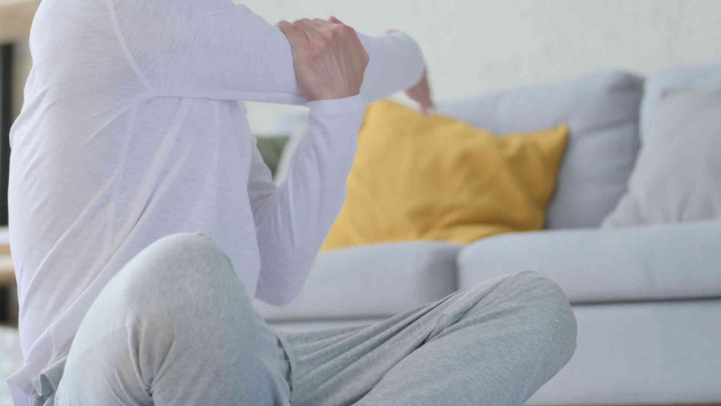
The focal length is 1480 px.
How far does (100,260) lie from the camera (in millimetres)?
1492

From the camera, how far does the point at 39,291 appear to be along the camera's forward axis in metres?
1.53

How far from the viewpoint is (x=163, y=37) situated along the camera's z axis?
4.96ft

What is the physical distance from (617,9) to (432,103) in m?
1.78

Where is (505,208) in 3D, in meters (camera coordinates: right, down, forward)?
(0.31, 0.01, 3.21)

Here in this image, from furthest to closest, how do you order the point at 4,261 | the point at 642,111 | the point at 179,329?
the point at 4,261 → the point at 642,111 → the point at 179,329

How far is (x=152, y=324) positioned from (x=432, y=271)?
1.52m

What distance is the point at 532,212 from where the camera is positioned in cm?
324

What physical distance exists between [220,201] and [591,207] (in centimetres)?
184

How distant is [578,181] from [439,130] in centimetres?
34

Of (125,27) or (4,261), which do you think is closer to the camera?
(125,27)

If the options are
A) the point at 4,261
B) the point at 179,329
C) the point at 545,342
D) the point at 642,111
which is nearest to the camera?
the point at 179,329

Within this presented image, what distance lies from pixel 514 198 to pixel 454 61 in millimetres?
790

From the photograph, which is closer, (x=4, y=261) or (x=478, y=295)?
(x=478, y=295)

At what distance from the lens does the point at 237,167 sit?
1573 millimetres

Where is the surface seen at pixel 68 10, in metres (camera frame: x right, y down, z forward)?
(-0.30, -0.20, 1.54)

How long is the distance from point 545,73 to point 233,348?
253 cm

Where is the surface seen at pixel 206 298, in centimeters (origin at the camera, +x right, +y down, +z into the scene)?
(-14, 8, 132)

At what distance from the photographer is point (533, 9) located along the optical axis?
380cm

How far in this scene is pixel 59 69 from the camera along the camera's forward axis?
153 centimetres

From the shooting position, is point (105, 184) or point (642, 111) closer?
point (105, 184)

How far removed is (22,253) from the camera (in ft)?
5.10

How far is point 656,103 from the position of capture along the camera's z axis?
3.25 meters
